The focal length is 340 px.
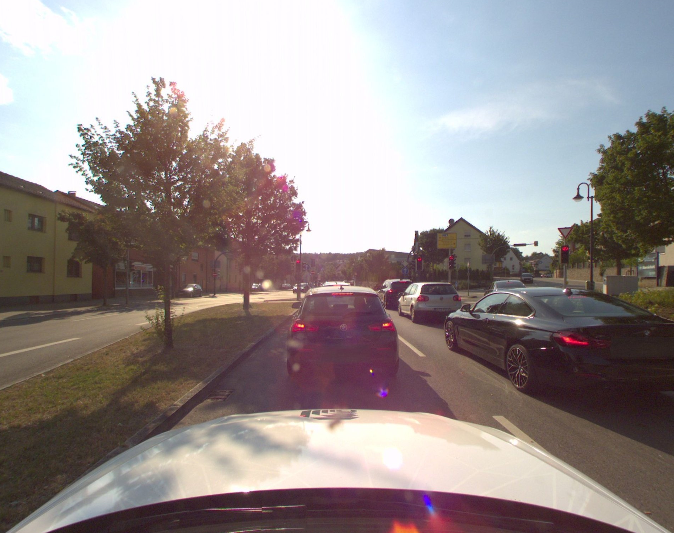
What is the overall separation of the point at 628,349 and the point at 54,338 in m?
12.5

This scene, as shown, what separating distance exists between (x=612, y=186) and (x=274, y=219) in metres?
13.6

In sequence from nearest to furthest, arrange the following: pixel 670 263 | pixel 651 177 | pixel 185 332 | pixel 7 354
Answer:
pixel 7 354 < pixel 185 332 < pixel 651 177 < pixel 670 263

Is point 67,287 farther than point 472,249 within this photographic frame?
No

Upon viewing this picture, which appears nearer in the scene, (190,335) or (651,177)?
(190,335)

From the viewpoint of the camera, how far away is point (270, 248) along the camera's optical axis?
641 inches

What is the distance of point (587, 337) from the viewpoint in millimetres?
4036

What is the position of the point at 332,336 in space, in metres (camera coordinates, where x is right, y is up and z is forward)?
(-0.08, -1.00, 4.89)

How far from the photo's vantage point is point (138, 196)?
20.9ft

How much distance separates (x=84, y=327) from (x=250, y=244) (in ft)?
26.9

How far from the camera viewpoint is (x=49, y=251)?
911 inches

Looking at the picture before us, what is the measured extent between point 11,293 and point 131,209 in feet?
70.8

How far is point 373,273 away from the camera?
7033cm

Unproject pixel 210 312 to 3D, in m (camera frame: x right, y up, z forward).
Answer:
(-6.19, -2.23, 16.53)

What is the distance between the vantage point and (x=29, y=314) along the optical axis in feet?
55.7

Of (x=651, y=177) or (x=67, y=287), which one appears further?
(x=67, y=287)

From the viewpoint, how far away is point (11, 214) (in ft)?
66.5

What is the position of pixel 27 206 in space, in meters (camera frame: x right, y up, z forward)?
(-19.80, 3.76, 21.37)

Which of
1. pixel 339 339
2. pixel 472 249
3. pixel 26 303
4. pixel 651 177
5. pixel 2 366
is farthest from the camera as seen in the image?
pixel 472 249

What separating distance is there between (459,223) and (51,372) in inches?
2821

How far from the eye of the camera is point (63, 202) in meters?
24.3

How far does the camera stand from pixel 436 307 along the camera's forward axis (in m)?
12.0

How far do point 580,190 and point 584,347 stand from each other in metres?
19.8
